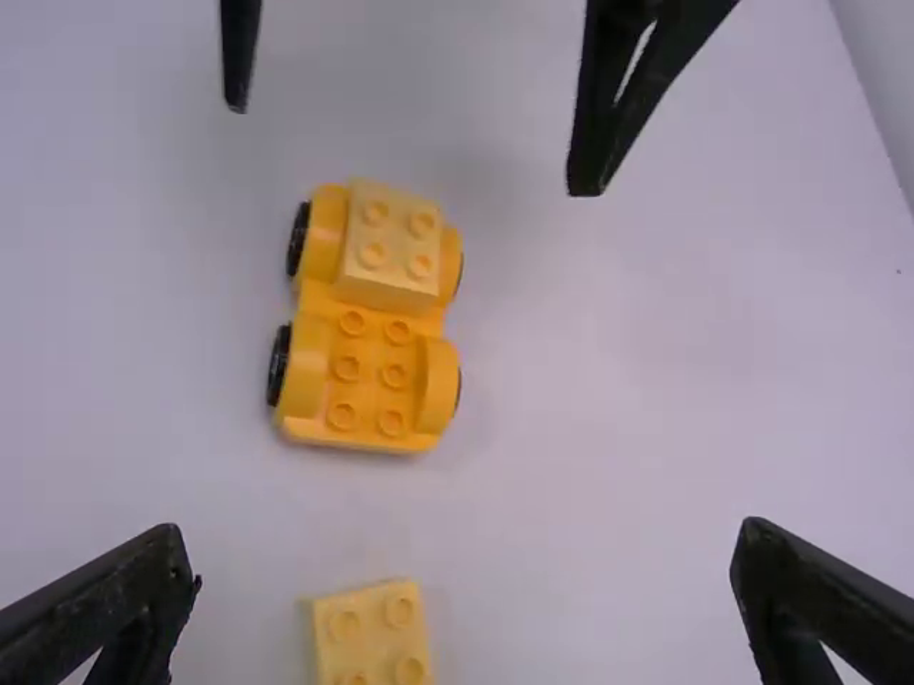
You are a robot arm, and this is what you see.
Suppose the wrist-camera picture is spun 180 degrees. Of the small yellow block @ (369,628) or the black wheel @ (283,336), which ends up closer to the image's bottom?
the black wheel
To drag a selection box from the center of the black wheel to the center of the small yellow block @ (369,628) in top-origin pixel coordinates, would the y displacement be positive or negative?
positive
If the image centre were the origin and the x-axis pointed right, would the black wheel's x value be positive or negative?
negative
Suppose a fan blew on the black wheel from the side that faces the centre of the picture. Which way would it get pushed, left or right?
left
